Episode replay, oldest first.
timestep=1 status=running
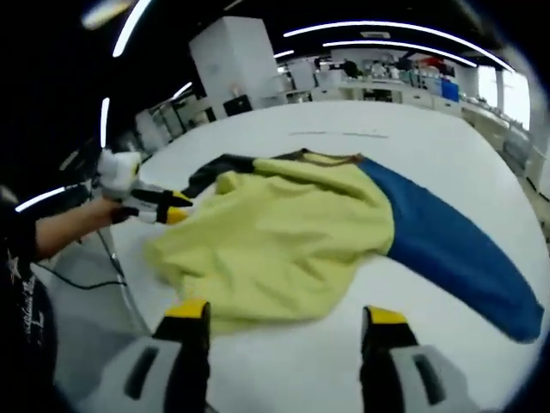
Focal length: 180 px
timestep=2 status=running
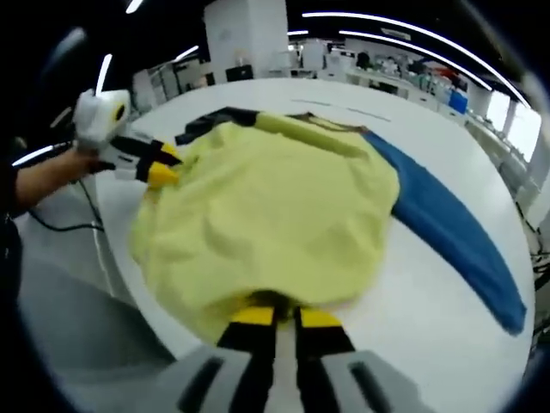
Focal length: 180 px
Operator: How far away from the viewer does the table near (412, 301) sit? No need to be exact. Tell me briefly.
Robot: About 11 centimeters from the camera.
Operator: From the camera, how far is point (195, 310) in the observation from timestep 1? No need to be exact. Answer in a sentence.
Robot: It's about 9 centimeters away.
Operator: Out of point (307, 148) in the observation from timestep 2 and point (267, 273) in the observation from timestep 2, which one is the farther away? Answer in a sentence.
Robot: Point (307, 148) in the observation from timestep 2 sits farther back.
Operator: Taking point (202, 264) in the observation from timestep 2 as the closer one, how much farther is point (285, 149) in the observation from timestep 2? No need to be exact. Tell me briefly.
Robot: Estimated 11 centimeters.
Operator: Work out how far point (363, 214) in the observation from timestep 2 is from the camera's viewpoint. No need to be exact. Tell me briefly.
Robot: 16 centimeters, roughly.
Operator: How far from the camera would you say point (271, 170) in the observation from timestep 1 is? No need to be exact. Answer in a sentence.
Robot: That's 32 centimeters.
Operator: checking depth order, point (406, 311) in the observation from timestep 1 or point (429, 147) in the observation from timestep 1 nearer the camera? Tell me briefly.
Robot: Point (406, 311) in the observation from timestep 1, I think.
